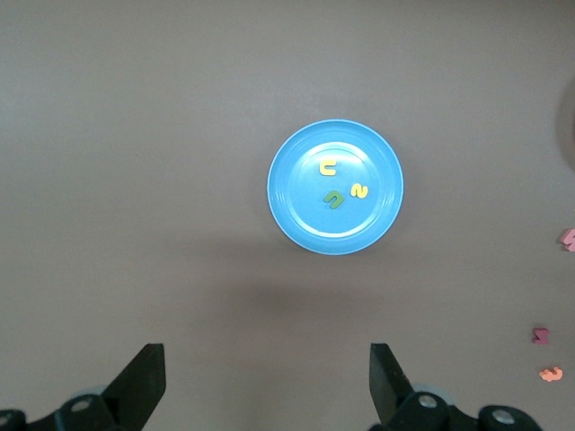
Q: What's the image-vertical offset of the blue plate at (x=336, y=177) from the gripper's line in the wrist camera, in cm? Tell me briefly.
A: 9.3cm up in the wrist view.
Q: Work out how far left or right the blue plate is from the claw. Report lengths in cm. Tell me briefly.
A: Roughly 7.9cm right.
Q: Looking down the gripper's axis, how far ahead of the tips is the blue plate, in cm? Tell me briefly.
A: About 36.8cm along the axis.
